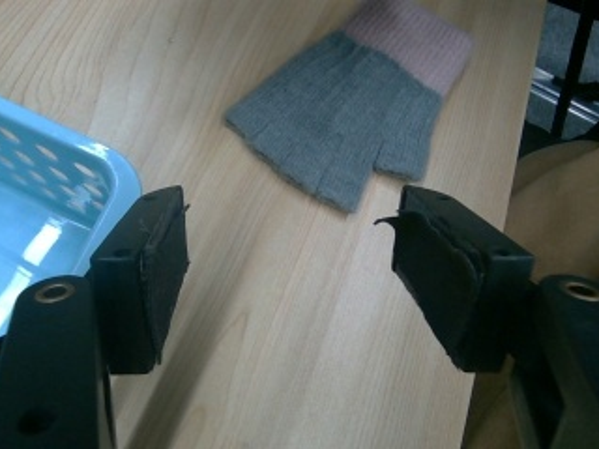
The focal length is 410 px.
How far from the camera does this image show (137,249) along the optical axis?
0.246ft

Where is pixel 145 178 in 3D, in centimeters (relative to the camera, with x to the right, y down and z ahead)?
(-8.3, -2.5, 21.3)

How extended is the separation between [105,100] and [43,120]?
0.354ft

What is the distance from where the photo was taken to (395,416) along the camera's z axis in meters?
0.20

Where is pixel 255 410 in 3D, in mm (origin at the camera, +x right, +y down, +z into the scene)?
(-21, 88, 189)

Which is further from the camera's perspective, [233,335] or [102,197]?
[233,335]

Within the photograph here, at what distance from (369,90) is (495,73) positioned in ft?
0.34

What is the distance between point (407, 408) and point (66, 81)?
0.26 metres

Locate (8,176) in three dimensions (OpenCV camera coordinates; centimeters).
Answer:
(-13.5, -2.2, 17.7)

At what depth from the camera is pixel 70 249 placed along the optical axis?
19.0 centimetres

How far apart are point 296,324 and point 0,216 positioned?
0.512 ft

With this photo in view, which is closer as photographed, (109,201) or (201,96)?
(109,201)

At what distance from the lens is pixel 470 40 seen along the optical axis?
30.3cm

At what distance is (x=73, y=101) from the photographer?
0.712 ft

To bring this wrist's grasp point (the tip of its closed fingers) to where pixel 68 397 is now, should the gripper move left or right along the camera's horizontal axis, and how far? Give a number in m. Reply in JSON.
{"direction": "left", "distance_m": 0.025}

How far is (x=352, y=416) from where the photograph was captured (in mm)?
200

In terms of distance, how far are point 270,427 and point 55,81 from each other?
21.8cm

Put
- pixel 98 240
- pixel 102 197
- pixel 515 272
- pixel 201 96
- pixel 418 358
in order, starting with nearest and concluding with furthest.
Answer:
1. pixel 515 272
2. pixel 98 240
3. pixel 102 197
4. pixel 418 358
5. pixel 201 96

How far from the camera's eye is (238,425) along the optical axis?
185 mm

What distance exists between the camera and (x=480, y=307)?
0.08 metres

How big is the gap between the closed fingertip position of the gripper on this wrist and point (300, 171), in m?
0.13

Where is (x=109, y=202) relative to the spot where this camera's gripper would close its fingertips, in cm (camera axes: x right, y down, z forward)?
(-5.5, -0.2, 1.5)

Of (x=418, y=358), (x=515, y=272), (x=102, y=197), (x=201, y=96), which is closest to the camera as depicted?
(x=515, y=272)

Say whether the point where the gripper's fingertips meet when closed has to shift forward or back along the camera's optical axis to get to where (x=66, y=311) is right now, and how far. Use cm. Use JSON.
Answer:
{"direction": "back", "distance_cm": 4.3}

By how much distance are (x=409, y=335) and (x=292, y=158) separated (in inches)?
4.54

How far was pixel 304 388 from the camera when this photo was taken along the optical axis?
0.650 ft

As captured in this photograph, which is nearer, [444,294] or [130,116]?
[444,294]
